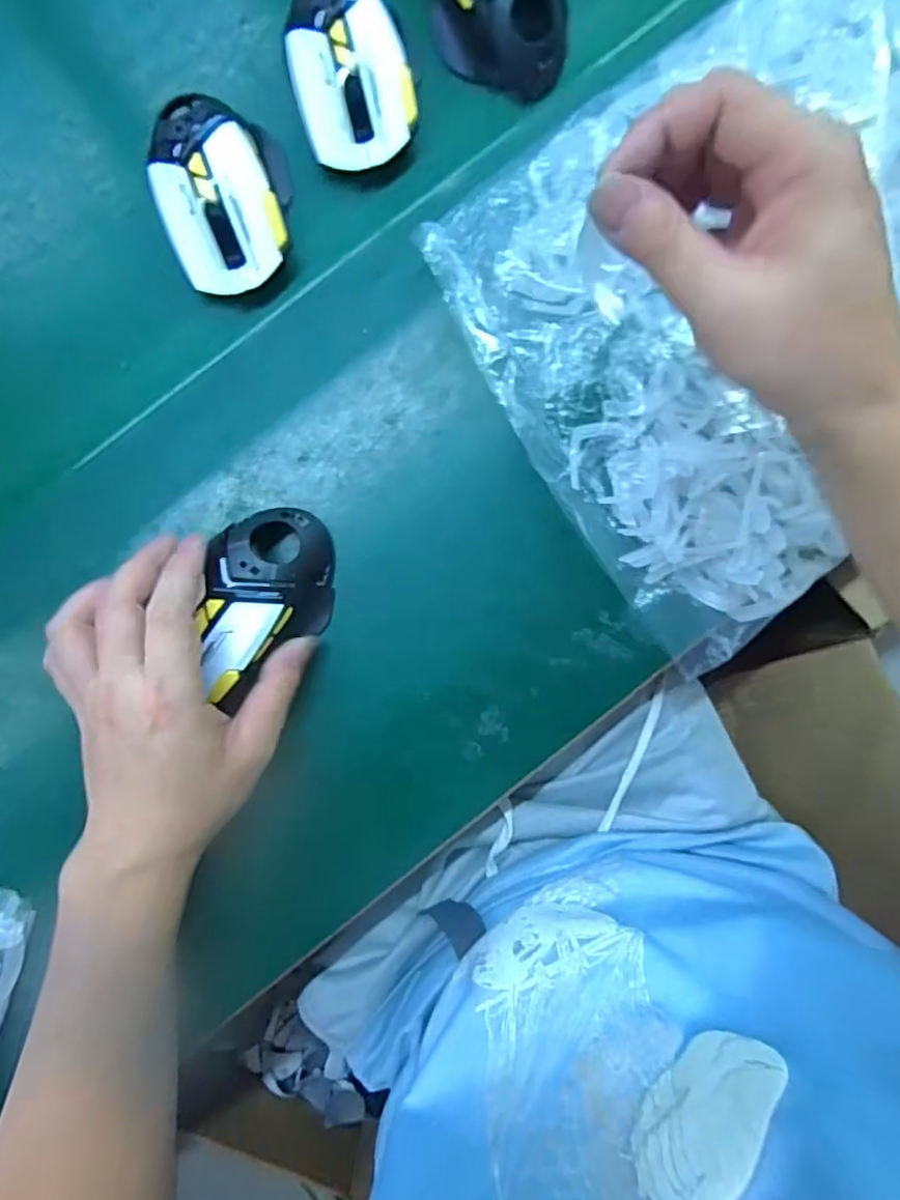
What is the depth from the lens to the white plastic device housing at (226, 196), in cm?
34.8
